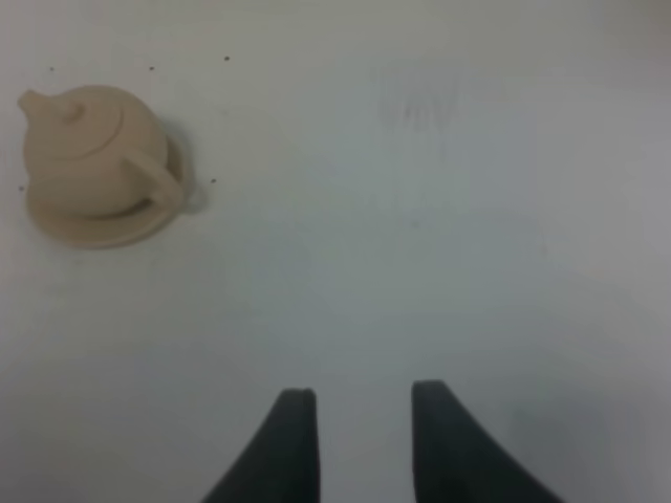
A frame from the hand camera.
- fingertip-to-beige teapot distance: 31.9 cm.
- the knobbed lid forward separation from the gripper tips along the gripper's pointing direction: 29.6 cm.
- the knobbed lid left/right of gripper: Left.
